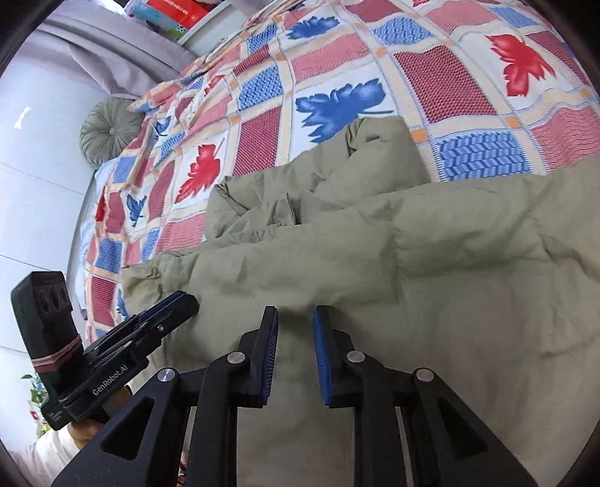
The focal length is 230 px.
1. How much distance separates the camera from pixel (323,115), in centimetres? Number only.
25.9
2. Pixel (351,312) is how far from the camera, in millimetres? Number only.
132
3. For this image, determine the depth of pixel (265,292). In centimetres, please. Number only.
14.7
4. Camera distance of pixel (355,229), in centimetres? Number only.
12.9
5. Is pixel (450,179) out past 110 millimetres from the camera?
yes
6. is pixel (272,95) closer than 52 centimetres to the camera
yes
